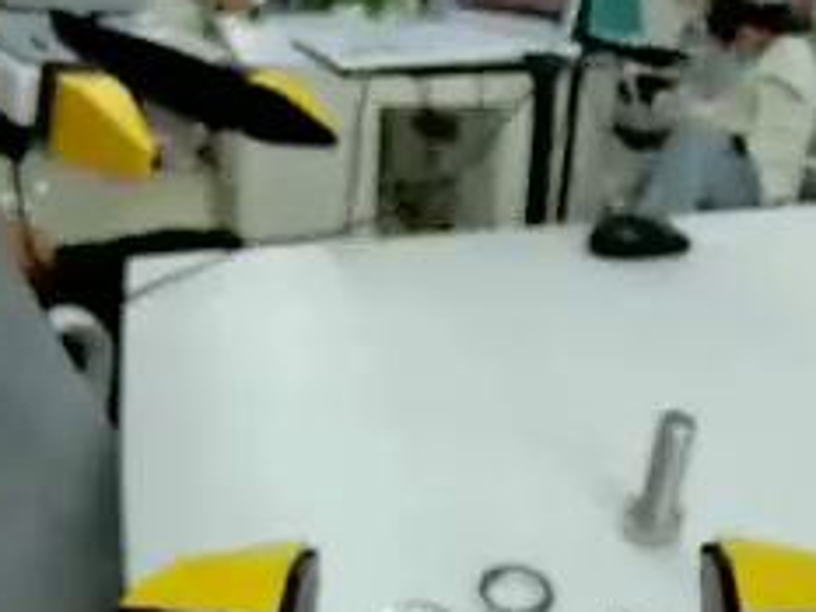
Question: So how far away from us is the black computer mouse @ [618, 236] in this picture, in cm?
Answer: 68.6

